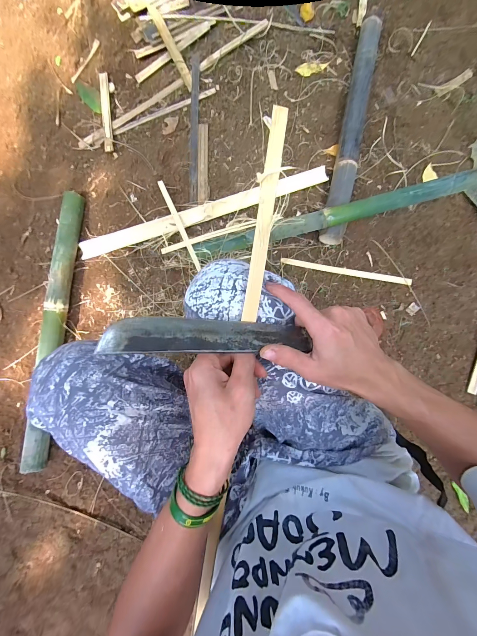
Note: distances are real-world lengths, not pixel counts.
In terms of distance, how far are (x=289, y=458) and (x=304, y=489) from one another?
0.044 m

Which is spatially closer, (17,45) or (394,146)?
(394,146)

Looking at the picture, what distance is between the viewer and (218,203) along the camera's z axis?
2.601 ft

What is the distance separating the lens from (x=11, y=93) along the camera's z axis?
0.897 meters

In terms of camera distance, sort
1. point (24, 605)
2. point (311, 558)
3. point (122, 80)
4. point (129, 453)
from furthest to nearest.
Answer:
1. point (122, 80)
2. point (24, 605)
3. point (129, 453)
4. point (311, 558)

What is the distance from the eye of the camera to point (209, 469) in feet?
0.844

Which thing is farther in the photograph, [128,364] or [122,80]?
[122,80]

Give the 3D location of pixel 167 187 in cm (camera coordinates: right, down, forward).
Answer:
(-21.2, -38.7, 81.5)

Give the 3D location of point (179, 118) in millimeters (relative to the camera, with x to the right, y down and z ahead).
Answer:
(-173, -586, 805)

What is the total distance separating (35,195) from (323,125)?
0.918m

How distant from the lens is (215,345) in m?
0.273

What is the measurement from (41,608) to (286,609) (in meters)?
0.910

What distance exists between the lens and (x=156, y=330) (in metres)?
0.260

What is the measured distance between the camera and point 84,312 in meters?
0.794

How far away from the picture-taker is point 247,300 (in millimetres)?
304

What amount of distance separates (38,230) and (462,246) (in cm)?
124.5

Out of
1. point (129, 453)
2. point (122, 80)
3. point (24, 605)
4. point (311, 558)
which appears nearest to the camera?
point (311, 558)

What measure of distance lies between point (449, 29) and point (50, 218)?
140.2 centimetres

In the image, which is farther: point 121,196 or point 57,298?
point 121,196

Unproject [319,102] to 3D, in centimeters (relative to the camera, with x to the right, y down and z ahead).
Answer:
(25.2, -67.1, 85.5)

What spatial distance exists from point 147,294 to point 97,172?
1.367 feet

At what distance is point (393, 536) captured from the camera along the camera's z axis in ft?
0.840

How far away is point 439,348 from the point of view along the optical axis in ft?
2.382
